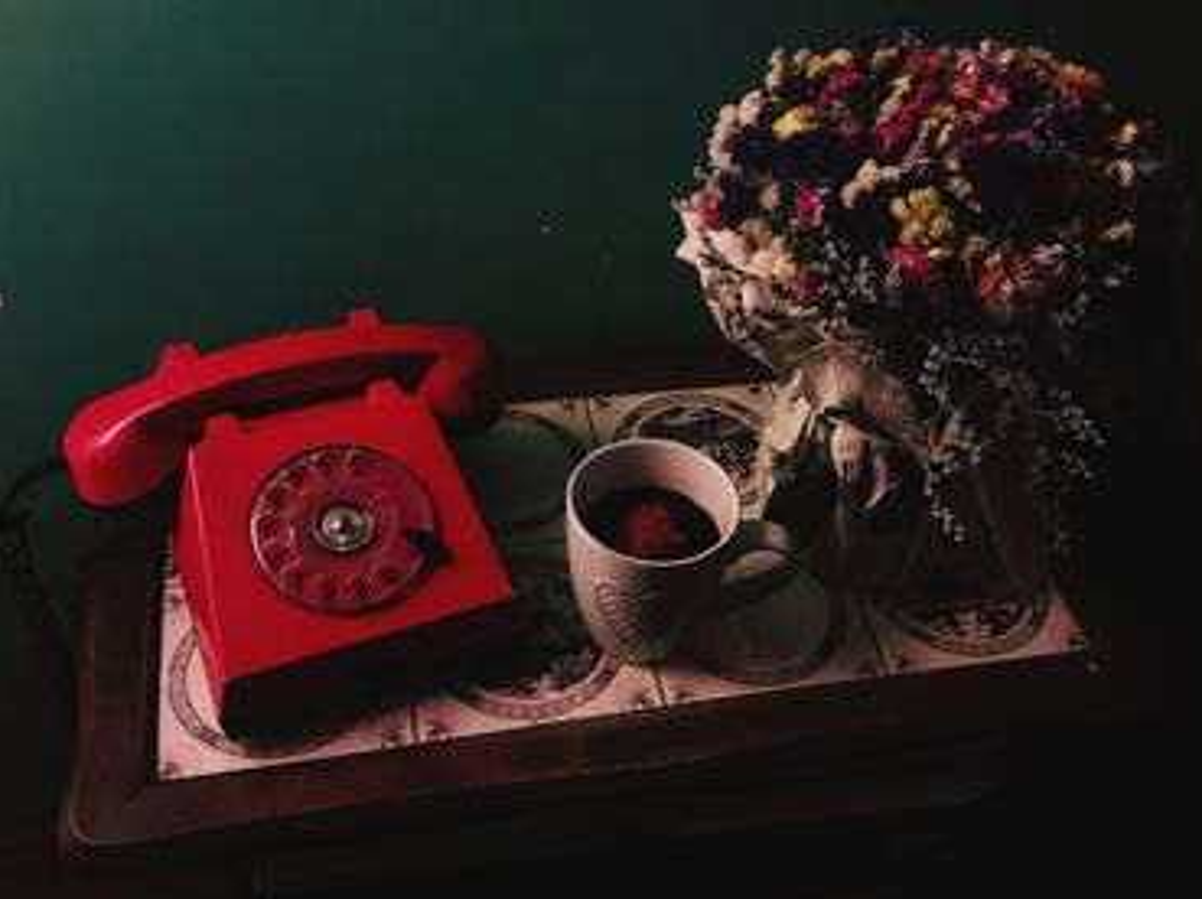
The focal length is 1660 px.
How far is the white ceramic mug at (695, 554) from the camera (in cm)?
99.7
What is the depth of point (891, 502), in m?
1.05
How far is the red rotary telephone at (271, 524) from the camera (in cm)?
100.8
